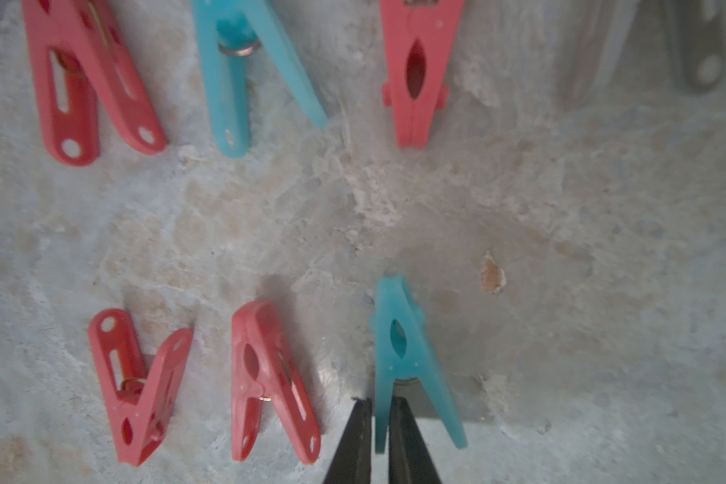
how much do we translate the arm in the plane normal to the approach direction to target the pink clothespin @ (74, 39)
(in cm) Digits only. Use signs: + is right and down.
-8, -10
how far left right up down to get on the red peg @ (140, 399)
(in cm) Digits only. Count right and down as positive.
-8, 0
